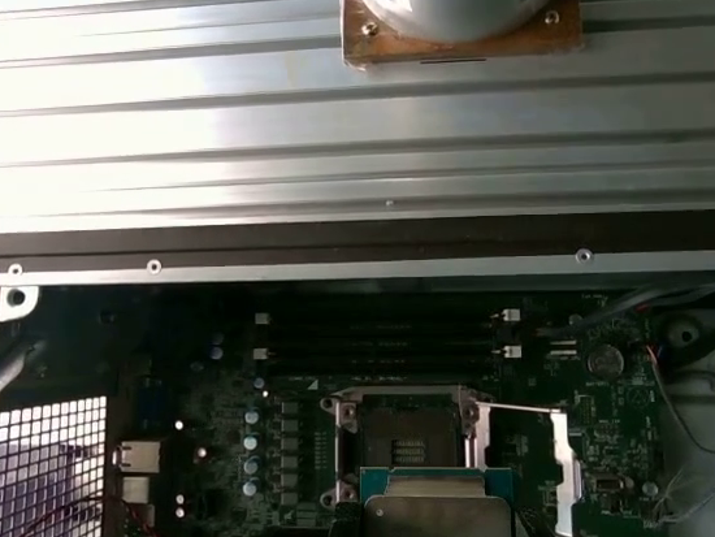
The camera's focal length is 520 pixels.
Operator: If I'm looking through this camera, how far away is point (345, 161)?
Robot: Looks like 35.0 centimeters.
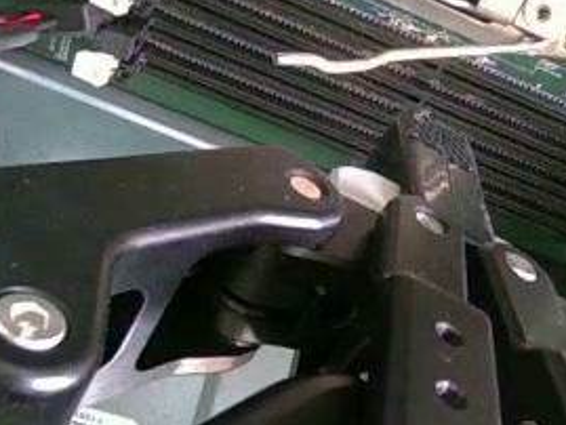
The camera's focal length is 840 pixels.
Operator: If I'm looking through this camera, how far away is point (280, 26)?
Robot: Looks like 20.8 centimeters.
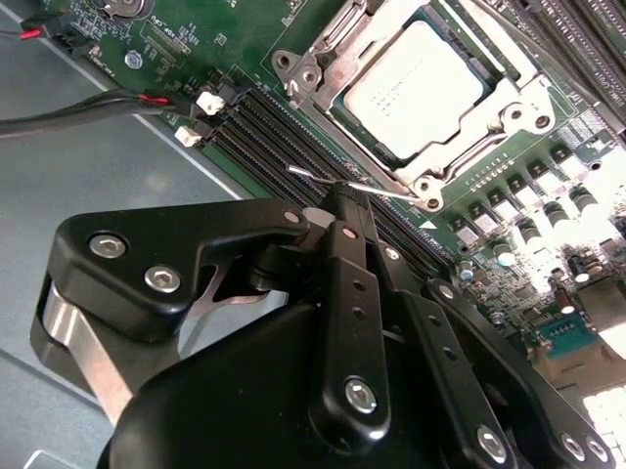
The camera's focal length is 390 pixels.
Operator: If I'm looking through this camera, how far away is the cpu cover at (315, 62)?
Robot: Looks like 15.4 centimeters.
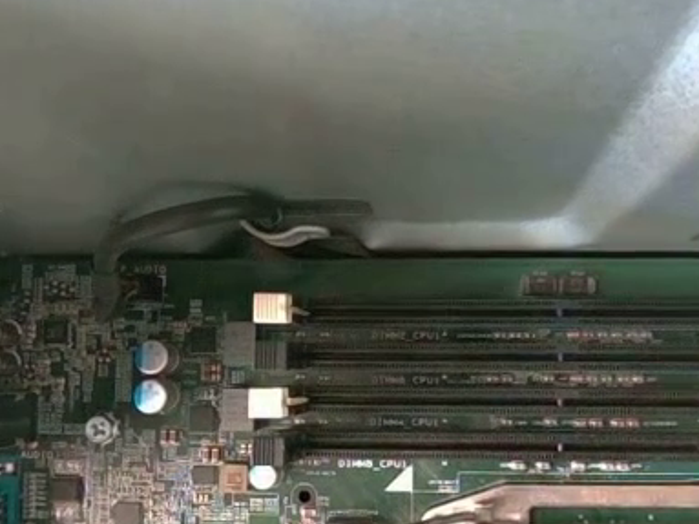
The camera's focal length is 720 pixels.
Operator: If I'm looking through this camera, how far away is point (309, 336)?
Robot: Looks like 17.0 centimeters.
